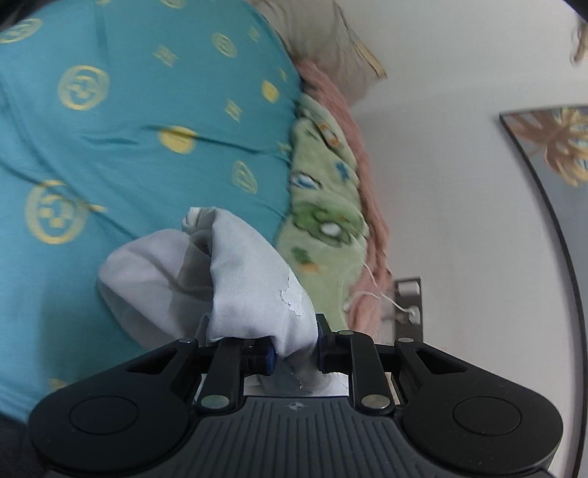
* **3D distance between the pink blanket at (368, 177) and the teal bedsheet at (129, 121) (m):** 0.729
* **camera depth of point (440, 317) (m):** 0.711
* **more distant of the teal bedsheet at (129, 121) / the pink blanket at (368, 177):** pink blanket
